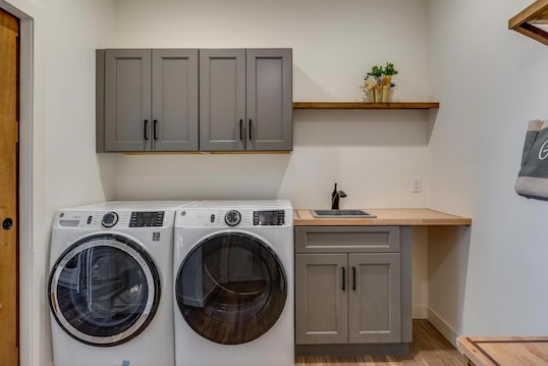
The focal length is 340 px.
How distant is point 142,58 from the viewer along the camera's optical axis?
95.9 inches

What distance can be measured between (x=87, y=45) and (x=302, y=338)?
2.46 metres

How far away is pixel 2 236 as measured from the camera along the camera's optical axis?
176cm

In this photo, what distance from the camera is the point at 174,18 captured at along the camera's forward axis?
2.79 m

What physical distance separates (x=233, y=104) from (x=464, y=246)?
6.10 ft

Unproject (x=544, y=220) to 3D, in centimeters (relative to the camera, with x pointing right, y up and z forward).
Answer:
(122, -17, 147)

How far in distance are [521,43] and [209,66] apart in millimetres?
1875

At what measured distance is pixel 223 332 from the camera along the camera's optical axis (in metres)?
1.96

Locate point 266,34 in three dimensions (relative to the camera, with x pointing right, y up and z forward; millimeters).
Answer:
(-61, 1234, 2770)

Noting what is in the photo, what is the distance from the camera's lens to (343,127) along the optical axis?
2.77 meters

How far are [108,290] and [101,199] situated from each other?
2.85 ft

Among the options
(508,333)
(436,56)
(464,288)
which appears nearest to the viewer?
(508,333)

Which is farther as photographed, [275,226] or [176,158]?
[176,158]

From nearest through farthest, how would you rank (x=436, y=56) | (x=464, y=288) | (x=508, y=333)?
1. (x=508, y=333)
2. (x=464, y=288)
3. (x=436, y=56)

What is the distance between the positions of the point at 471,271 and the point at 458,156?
761mm

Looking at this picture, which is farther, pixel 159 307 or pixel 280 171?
pixel 280 171

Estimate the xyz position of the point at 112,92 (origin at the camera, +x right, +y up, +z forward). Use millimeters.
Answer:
(-1158, 653, 2445)

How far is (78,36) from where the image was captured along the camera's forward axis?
88.8 inches

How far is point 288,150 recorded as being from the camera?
2427mm

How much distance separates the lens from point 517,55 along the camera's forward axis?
5.39 feet

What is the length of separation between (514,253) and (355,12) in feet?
7.04

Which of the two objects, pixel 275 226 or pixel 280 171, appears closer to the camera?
pixel 275 226

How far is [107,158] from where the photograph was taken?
264 centimetres
